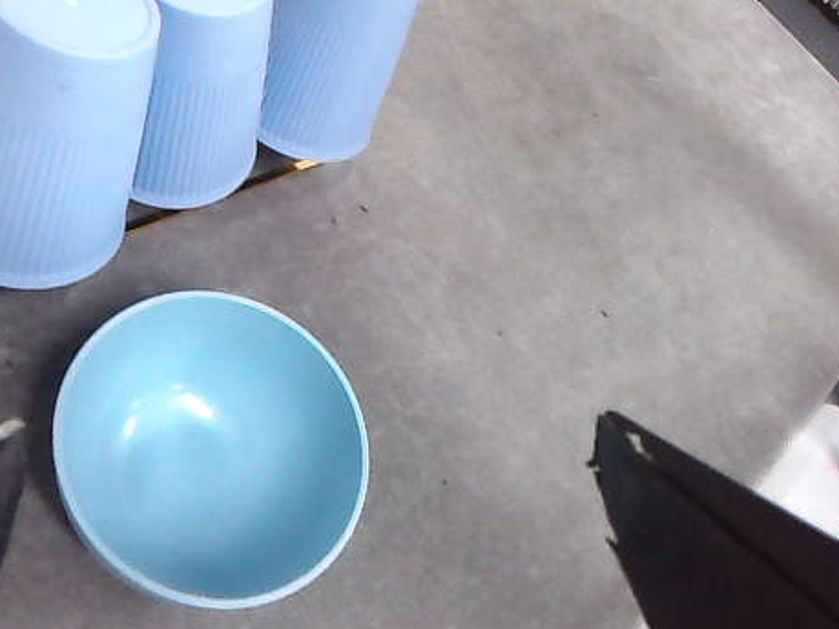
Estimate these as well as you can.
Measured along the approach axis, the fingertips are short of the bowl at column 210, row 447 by 19 centimetres.
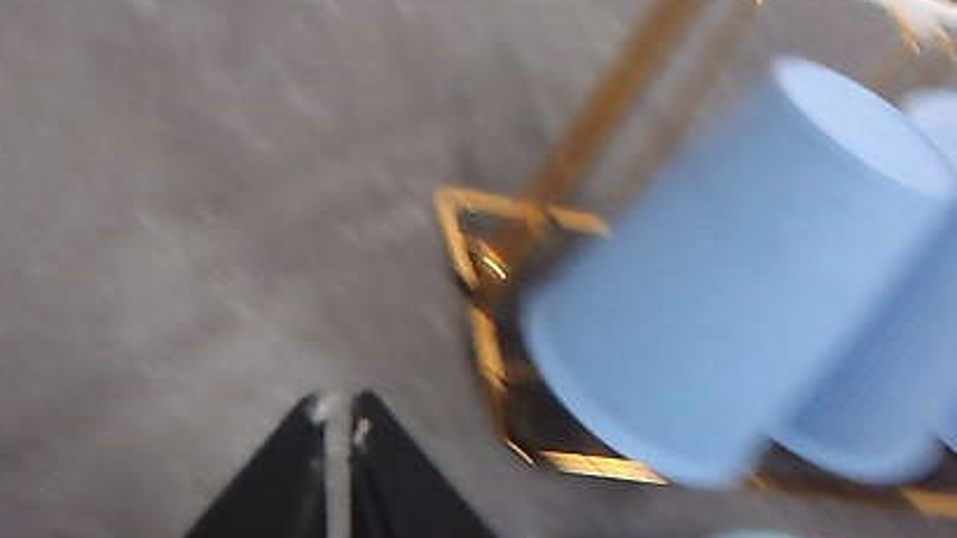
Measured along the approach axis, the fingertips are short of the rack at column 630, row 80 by 22 centimetres.
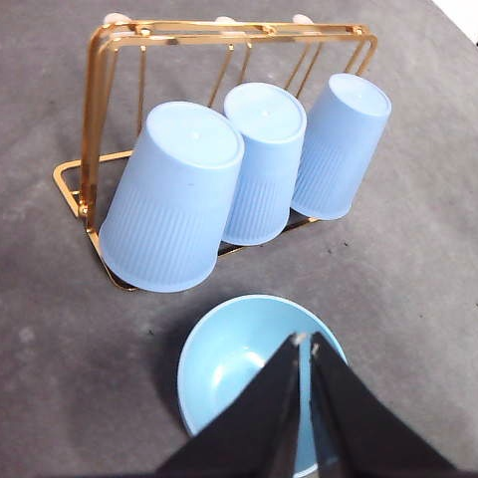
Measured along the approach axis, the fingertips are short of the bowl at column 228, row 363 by 18 centimetres.
